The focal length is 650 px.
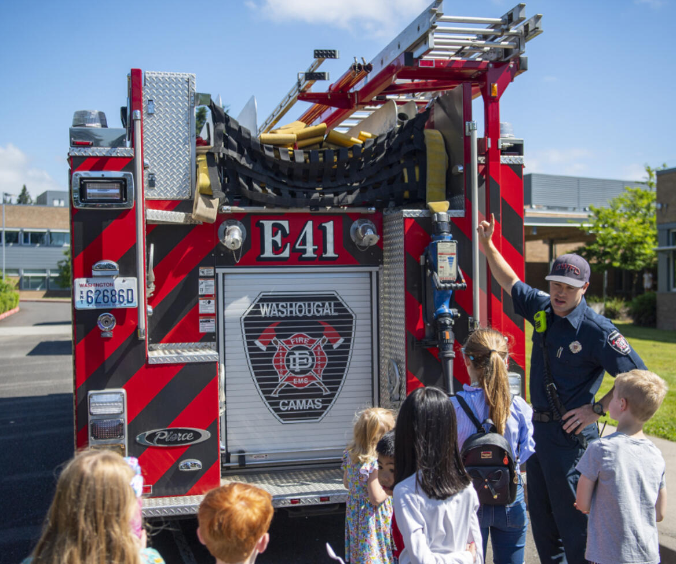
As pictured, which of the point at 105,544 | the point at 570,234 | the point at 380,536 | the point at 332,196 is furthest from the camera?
the point at 570,234

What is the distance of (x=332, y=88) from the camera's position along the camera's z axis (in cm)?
617

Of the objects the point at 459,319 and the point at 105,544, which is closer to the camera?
the point at 105,544

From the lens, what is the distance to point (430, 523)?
243 centimetres

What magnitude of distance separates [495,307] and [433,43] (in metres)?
1.85

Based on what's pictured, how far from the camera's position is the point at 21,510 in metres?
5.73

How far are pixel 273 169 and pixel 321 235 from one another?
0.58 m

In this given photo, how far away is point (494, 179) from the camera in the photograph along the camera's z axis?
15.4ft

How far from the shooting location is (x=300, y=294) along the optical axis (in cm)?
471

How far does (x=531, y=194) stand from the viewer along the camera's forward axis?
45.4m

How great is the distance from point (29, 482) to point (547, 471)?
5.27 m

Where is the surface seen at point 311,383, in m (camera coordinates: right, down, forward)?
(-0.19, 0.73, 4.69)

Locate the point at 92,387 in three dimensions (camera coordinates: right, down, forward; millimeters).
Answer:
(-1439, 619, 3823)

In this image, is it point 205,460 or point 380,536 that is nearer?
point 380,536

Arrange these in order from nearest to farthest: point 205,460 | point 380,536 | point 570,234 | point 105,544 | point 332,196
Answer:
point 105,544, point 380,536, point 205,460, point 332,196, point 570,234

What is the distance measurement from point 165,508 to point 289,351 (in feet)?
4.50

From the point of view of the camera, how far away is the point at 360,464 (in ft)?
10.9

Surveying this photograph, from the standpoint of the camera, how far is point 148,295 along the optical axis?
4290 millimetres

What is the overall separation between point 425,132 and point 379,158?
1.33 feet

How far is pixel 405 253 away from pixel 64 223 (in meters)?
69.0

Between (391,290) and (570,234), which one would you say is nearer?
(391,290)

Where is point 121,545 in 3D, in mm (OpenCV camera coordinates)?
(-617, 750, 1856)

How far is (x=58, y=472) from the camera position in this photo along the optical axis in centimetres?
673
